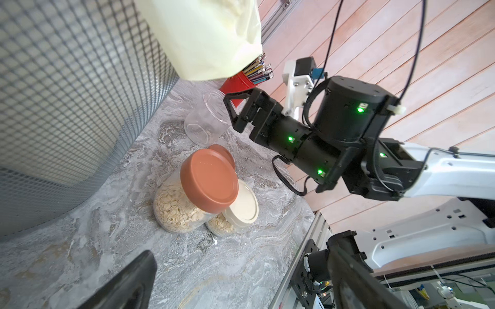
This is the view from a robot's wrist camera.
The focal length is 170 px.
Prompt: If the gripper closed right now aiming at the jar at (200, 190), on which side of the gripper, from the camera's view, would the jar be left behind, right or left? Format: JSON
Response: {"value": "left"}

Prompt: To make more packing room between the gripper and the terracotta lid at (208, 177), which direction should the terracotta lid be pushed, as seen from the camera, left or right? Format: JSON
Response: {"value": "left"}

